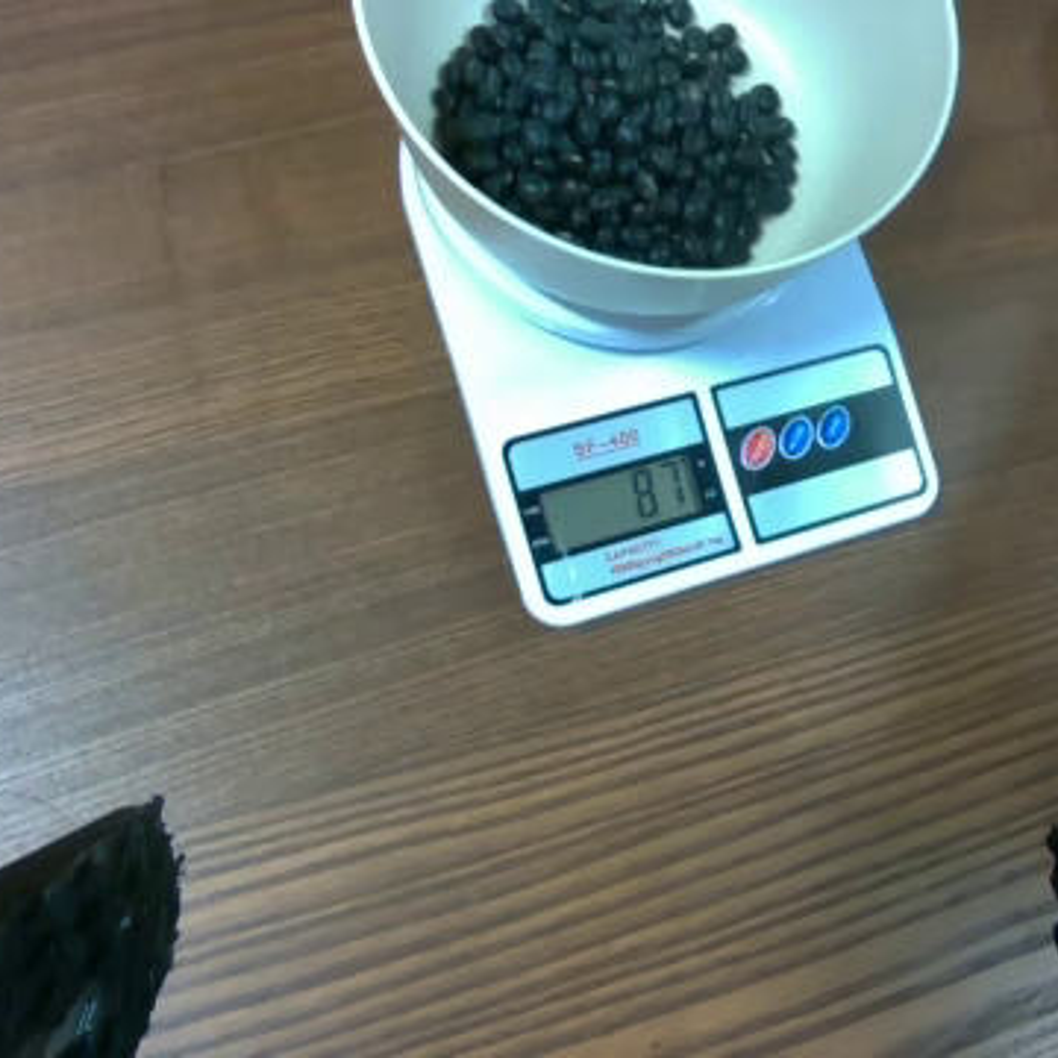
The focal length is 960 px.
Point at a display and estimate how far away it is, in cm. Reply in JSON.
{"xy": [621, 504], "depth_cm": 31.1}
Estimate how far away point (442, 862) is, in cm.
29.8
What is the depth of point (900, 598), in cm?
34.4
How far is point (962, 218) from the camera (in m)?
0.381
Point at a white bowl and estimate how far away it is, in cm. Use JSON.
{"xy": [856, 60], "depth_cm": 30.4}
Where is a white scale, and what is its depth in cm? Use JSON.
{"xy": [706, 445], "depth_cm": 31.9}
